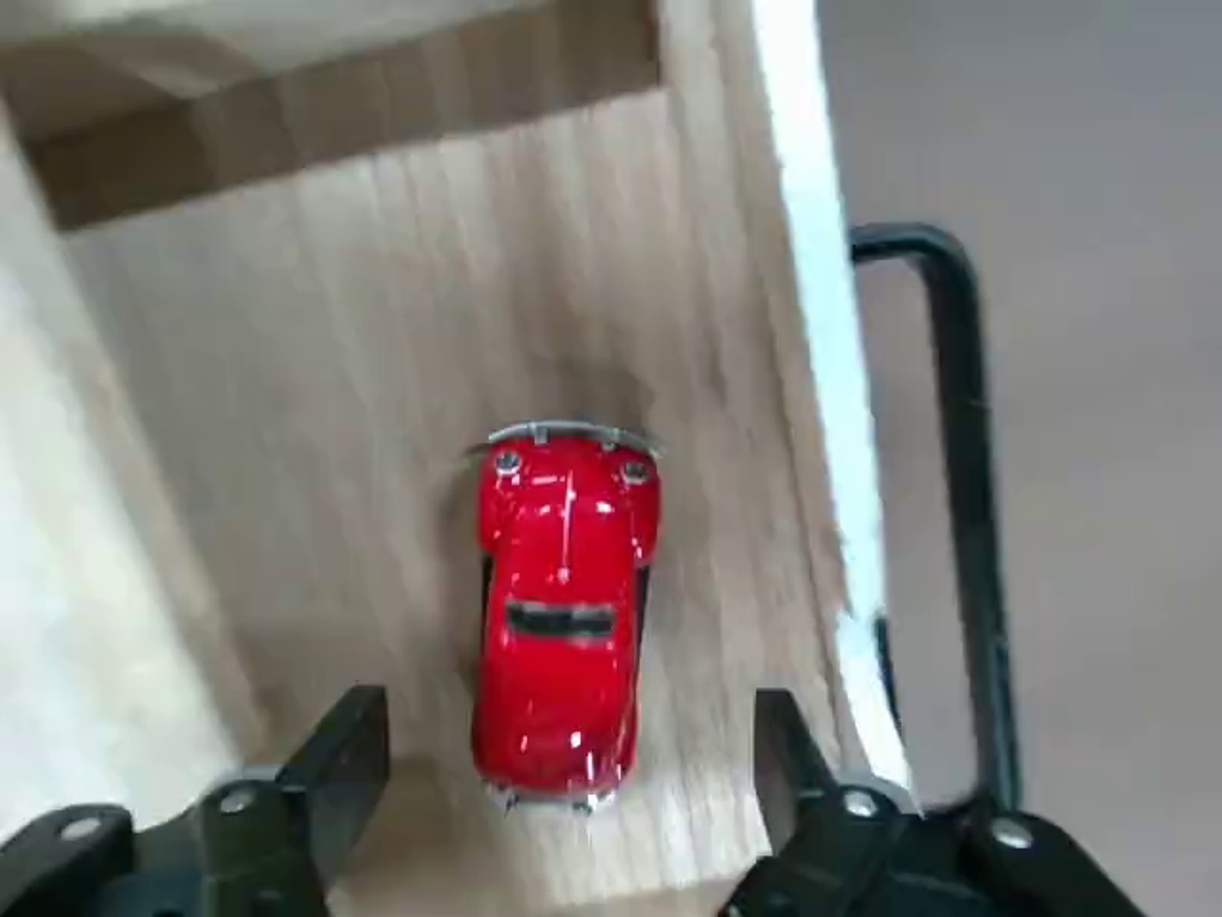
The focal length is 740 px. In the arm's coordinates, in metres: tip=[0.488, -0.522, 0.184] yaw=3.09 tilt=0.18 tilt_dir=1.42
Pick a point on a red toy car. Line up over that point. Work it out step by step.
Red toy car: at (564, 631)
Spot straight below the gripper: (577, 693)
Error right in the image ≈ -0.003 m
Error up in the image ≈ 0.014 m
Image right, in the arm's axes = (cos(yaw), sin(yaw)) = (cos(3.09), sin(3.09)) = (-0.999, 0.052)
Image up, in the arm's axes = (-sin(yaw), cos(yaw)) = (-0.052, -0.999)
Move = error right × image right + error up × image up = -0.003 × (-0.999, 0.052) + 0.014 × (-0.052, -0.999) = (0.002, -0.014) m
Target = tip + move = (0.488, -0.522) + (0.002, -0.014) = (0.490, -0.536) m
Length of the move = √(0.002² + (-0.014)²) = 0.014 m
Lined up before moving (within 0.02 m)? 0.014 < 0.02, so yes
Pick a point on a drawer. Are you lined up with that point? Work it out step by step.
Drawer: at (361, 438)
Spot straight below the gripper: (577, 693)
Error right in the image ≈ -0.059 m
Error up in the image ≈ 0.046 m
Image right, in the arm's axes = (cos(yaw), sin(yaw)) = (cos(3.09), sin(3.09)) = (-0.999, 0.052)
Image up, in the arm's axes = (-sin(yaw), cos(yaw)) = (-0.052, -0.999)
Move = error right × image right + error up × image up = -0.059 × (-0.999, 0.052) + 0.046 × (-0.052, -0.999) = (0.057, -0.049) m
Target = tip + move = (0.488, -0.522) + (0.057, -0.049) = (0.545, -0.571) m
Length of the move = √(0.057² + (-0.049)²) = 0.075 m
Lined up (within 0.02 m)? 0.075 ≥ 0.02, so no
